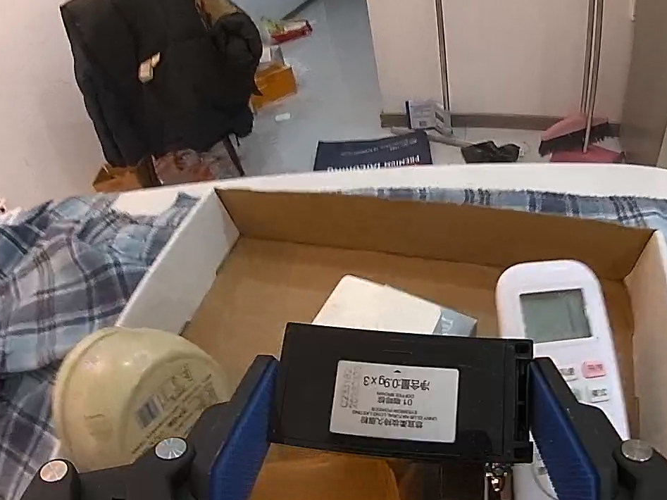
Q1. Would you be wrong to say the white remote is in neither the centre nor the right of the picture?
A1. yes

Q2. Which vertical rule-of-thirds line is the white remote nearer to: left or right?
A2. right

